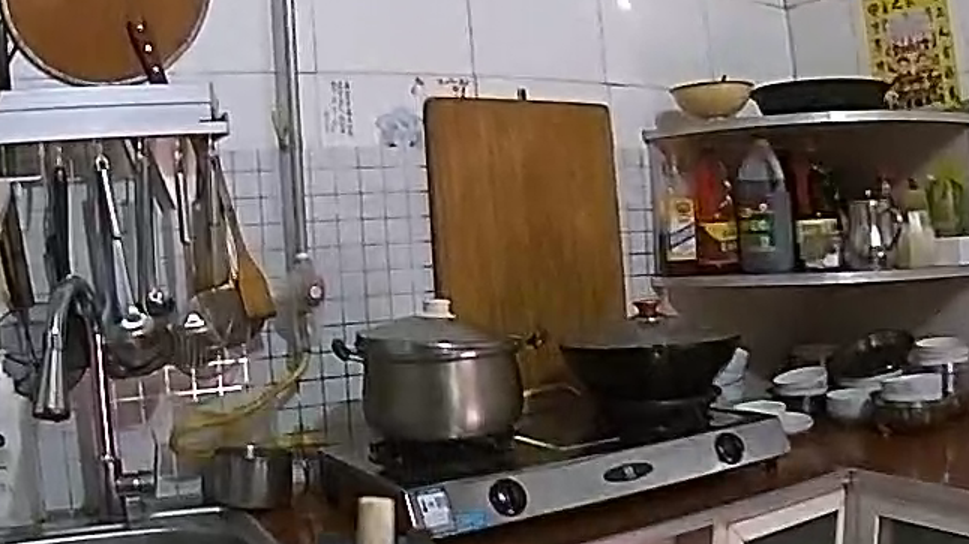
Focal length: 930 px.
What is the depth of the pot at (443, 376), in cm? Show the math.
True span ~ 21.8 cm
Edge pixels: (411, 442), (443, 300)
Span in pixels = sqrt((443 - 411)**2 + (442 - 300)**2) = 146 px
Depth = focal length * true span / span in pixels = 930 * 21.8 / 146 = 138.9 cm
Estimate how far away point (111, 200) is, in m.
1.422
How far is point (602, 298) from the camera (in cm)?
185.8
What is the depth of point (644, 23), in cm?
193.1
